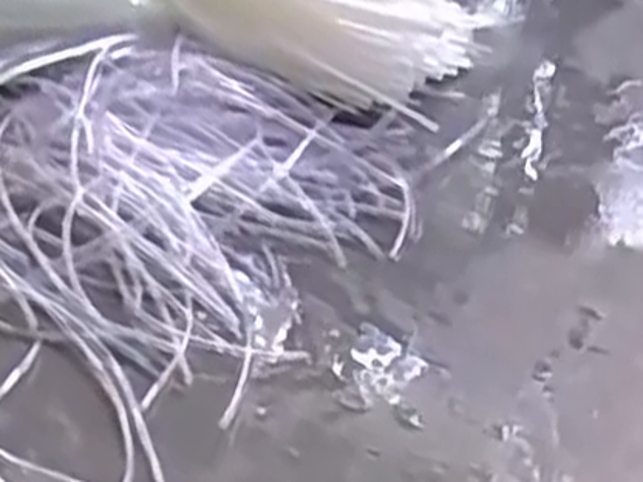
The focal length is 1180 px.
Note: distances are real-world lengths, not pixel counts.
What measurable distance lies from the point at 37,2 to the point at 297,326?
0.341 m

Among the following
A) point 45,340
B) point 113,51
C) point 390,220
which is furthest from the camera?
point 113,51

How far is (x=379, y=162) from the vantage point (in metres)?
0.760

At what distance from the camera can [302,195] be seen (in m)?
0.742

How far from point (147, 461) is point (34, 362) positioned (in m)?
0.098

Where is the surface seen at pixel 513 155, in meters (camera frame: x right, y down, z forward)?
(0.130, -0.058, 0.792)

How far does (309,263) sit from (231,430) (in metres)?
0.134

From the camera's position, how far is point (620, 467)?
60.9 centimetres

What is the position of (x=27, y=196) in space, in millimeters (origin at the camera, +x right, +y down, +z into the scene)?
(-187, -28, 743)

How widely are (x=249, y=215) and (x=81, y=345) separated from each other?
13.6 centimetres

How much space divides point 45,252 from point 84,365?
0.311 ft

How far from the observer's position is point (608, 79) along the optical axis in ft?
2.862

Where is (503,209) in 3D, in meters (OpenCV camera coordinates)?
(0.114, -0.020, 0.740)

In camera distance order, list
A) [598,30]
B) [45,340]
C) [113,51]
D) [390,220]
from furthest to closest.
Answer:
[598,30]
[113,51]
[390,220]
[45,340]

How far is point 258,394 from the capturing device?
632 mm

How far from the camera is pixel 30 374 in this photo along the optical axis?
64.4 cm

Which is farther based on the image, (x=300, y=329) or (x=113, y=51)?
(x=113, y=51)

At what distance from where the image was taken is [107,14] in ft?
2.742

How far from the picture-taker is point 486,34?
33.98 inches

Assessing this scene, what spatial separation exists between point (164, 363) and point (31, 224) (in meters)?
0.157

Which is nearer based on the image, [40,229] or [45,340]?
[45,340]

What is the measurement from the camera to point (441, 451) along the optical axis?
611mm

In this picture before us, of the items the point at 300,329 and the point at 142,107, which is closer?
the point at 300,329
